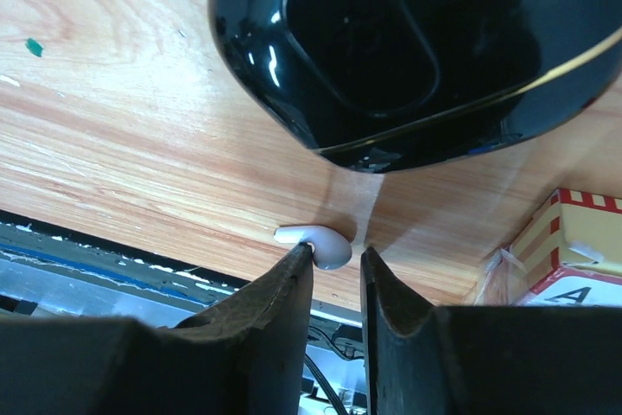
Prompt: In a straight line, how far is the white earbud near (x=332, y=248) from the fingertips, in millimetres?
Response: 10 millimetres

